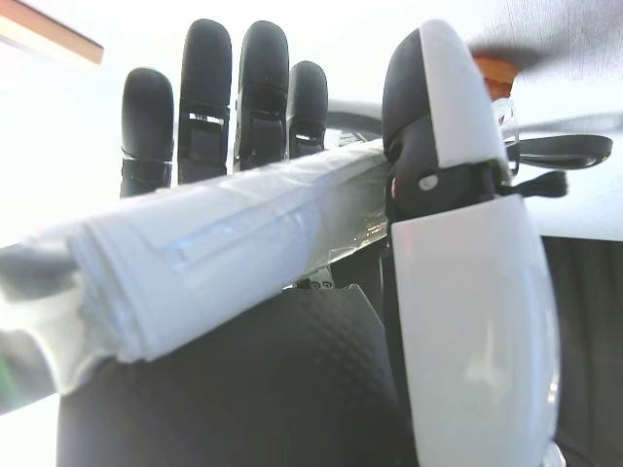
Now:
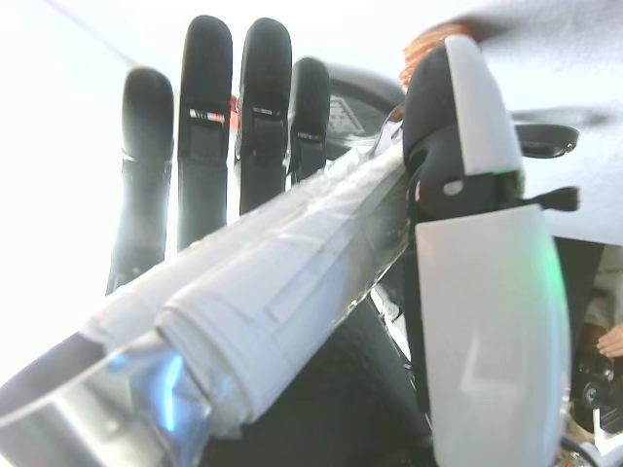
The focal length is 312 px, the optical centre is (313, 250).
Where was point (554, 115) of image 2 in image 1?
[582, 123]
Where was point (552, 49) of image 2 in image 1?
[566, 60]
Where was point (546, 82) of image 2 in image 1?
[566, 93]
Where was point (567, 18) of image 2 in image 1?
[575, 30]
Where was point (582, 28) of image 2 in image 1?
[595, 37]
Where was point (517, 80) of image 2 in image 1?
[533, 94]
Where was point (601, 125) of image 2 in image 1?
out of view
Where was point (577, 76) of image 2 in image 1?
[600, 83]
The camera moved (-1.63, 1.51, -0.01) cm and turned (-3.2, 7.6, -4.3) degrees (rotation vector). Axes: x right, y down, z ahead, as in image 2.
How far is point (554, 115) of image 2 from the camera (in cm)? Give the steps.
In image 1: (582, 123)
Lens distortion: too large to triangulate
Estimated depth ≈ 22.9 cm
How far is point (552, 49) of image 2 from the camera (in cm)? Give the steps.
In image 1: (566, 60)
Lens distortion: too large to triangulate
Estimated depth ≈ 17.2 cm
